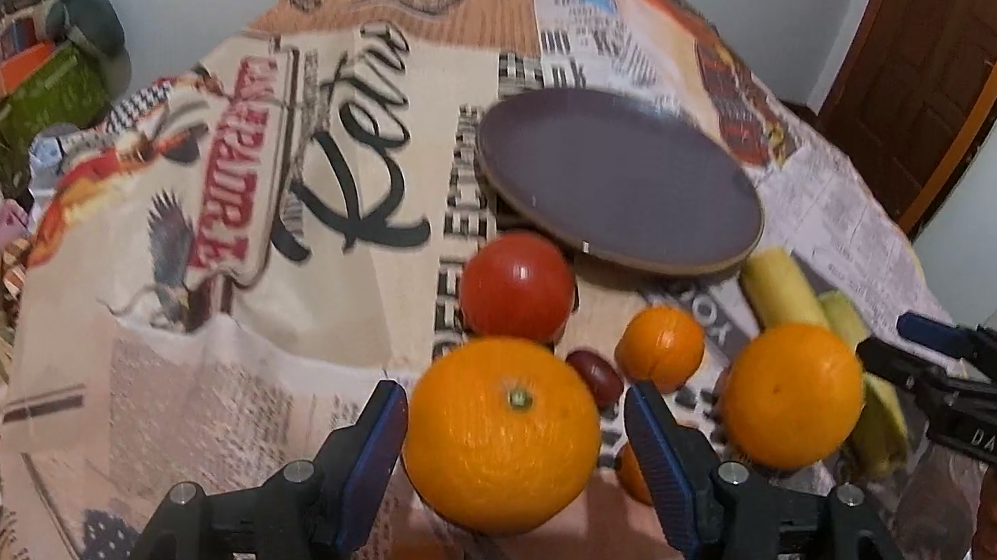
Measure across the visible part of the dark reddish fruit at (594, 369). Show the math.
Actual span ≈ 2.8 cm
Endpoints: (579, 348), (617, 402)
Span in the image = √((617 - 579)² + (402 - 348)²) = 66 px
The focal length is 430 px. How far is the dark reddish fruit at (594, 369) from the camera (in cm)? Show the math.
Distance from the camera = focal length × actual span / span in the image = 430 × 2.8 / 66 = 18.2 cm
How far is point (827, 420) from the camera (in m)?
0.126
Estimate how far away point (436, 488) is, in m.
0.112
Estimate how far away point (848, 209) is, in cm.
30.4
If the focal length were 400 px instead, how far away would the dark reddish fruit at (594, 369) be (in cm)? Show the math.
Distance from the camera = focal length × actual span / span in the image = 400 × 2.8 / 66 = 17.0 cm
